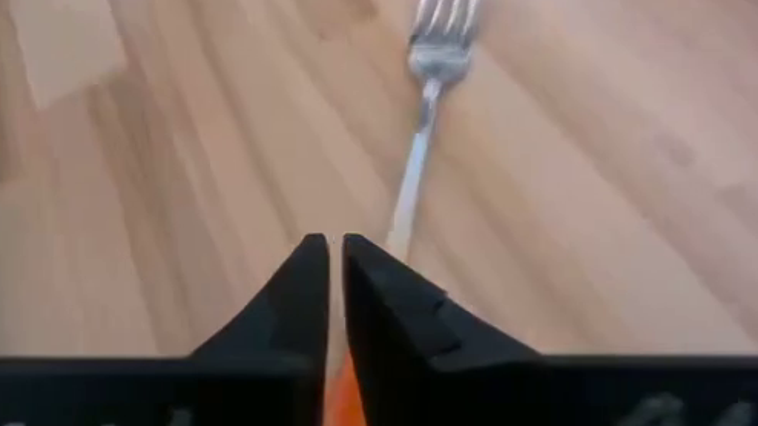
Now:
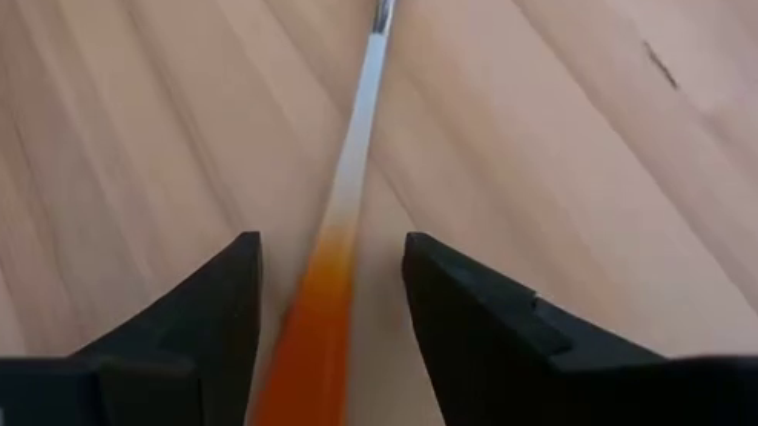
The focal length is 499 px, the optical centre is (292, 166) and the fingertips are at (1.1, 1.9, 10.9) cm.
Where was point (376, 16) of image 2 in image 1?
[420, 120]
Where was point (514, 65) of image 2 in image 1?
[536, 152]
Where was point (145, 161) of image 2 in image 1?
[246, 228]
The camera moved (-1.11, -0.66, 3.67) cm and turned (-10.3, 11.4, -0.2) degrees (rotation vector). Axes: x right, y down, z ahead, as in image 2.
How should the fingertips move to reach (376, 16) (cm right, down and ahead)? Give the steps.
Same point in image 1: (420, 120)
Lens distortion: small
Corrected for the turn = (420, 120) rotated by (10.3, -11.4, 0.2) degrees = (321, 30)
Disparity in x = 321 - 376 = -55 px
Pixels from centre = 321 - 292 = 29 px
Depth = (focal length * move right - pixels from centre * move ahead) / disparity = (499 * (-1.11) - 29 * 3.67) / (-55) = (-553.89 - 106.43) / (-55) = -660.32 / (-55) = 12.0 cm
Right of the camera = (x - centre x) * depth / focal length = (376 - 292) * 12.0 / 499 = 2.0 cm
Down from the camera = (y - centre y) * depth / focal length = (16 - 166) * 12.0 / 499 = -3.6 cm
Offset = (right, down, depth) - fingertips = (2.0, -3.6, 12.0) - (1.1, 1.9, 10.9) = (0.9, -5.5, 1.1) cm
Between the fingers? no
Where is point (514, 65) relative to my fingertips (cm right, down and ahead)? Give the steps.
Same point in image 1: (536, 152)
Lens distortion: small
Corrected for the turn = (536, 152) rotated by (10.3, -11.4, 0.2) degrees = (426, 66)
Disparity in x = 426 - 514 = -88 px
Pixels from centre = 426 - 292 = 134 px
Depth = (focal length * move right - pixels from centre * move ahead) / disparity = (499 * (-1.11) - 134 * 3.67) / (-88) = (-553.89 - 491.78) / (-88) = -1045.67 / (-88) = 11.9 cm
Right of the camera = (x - centre x) * depth / focal length = (514 - 292) * 11.9 / 499 = 5.3 cm
Down from the camera = (y - centre y) * depth / focal length = (65 - 166) * 11.9 / 499 = -2.4 cm
Offset = (right, down, depth) - fingertips = (5.3, -2.4, 11.9) - (1.1, 1.9, 10.9) = (4.2, -4.3, 1.0) cm
Between the fingers? no
